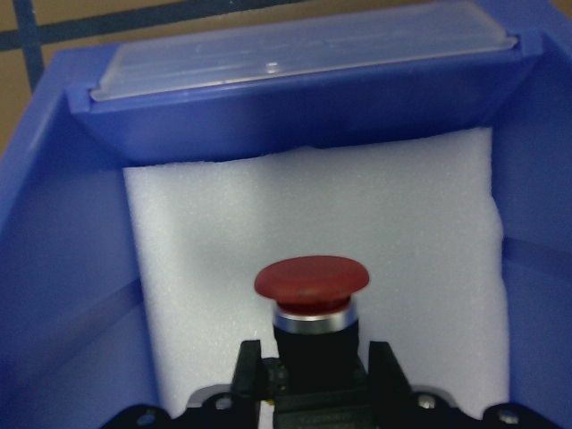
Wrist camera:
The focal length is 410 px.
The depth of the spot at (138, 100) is 0.16 meters.
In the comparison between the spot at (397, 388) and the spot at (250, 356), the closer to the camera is the spot at (397, 388).
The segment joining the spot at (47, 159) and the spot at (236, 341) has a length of 0.12 meters.
